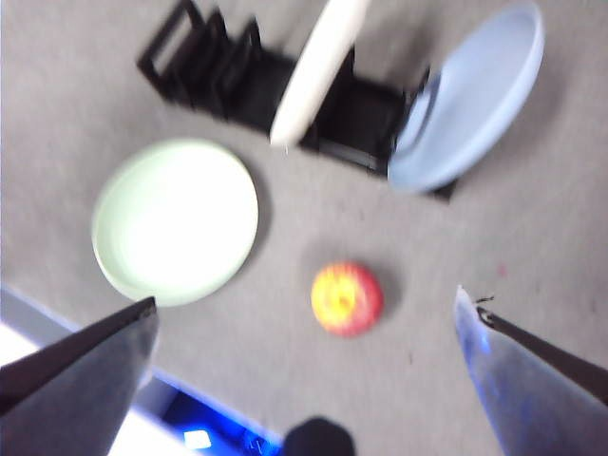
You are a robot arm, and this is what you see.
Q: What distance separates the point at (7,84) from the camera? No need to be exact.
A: Approximately 25 inches.
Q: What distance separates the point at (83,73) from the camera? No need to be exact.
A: Approximately 24 inches.
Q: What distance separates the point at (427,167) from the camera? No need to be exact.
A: Approximately 17 inches.
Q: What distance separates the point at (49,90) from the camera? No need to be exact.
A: Approximately 24 inches.
